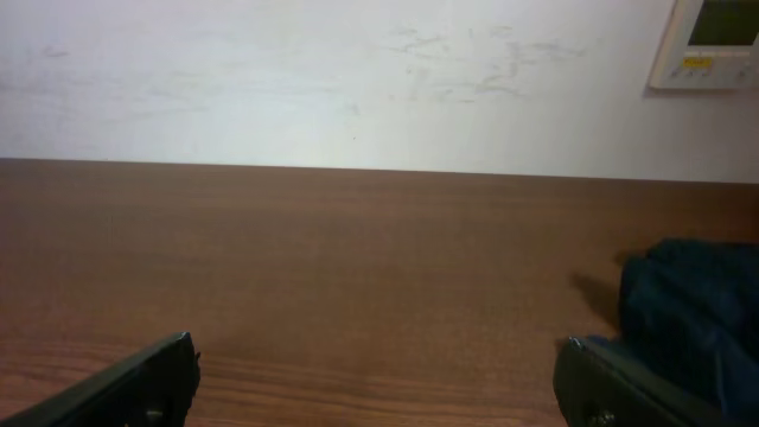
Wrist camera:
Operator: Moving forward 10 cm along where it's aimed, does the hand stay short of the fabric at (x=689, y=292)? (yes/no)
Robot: Yes
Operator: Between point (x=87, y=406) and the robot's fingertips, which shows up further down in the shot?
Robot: Point (x=87, y=406) is further down in the shot.
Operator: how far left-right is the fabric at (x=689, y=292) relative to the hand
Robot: Something like 9.7 in right.
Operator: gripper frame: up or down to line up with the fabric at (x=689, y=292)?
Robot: Move the gripper down.
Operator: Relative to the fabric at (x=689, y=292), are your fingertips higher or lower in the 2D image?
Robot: In the 2D image, the fingertips appear lower than the fabric at (x=689, y=292).
